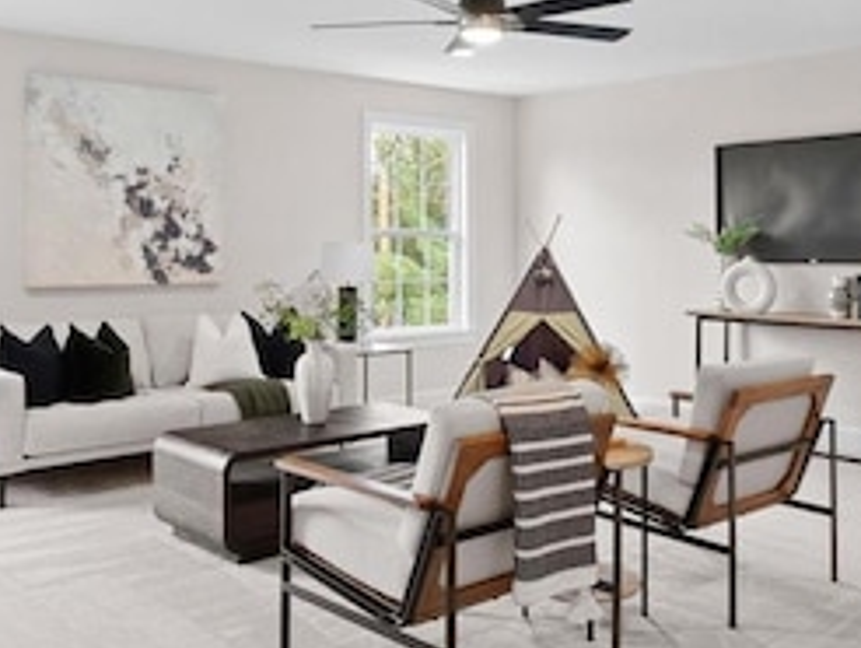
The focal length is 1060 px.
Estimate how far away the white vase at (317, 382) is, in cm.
475.8
